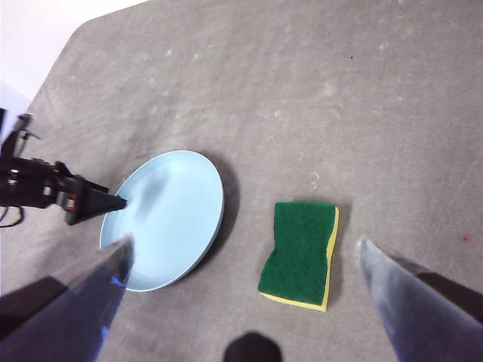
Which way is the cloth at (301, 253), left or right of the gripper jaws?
Easy: right.
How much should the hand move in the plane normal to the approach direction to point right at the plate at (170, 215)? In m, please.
The sideways and vertical offset from the gripper's axis to the plate at (170, 215) is 0.107 meters to the left and 0.146 meters down.
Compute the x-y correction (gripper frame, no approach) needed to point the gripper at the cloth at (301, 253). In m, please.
Go 0.054 meters to the right and 0.117 meters down.
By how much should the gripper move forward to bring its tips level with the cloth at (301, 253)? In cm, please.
Looks like 17.3 centimeters.
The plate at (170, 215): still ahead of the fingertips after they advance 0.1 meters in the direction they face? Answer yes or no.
yes
